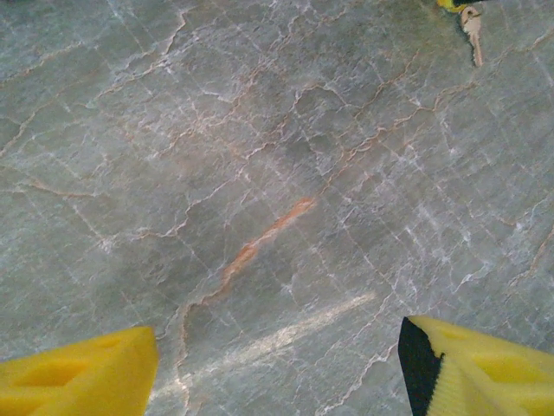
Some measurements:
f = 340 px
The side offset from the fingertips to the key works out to 10.1 cm to the right.
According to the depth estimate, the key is 17.8 cm from the camera.
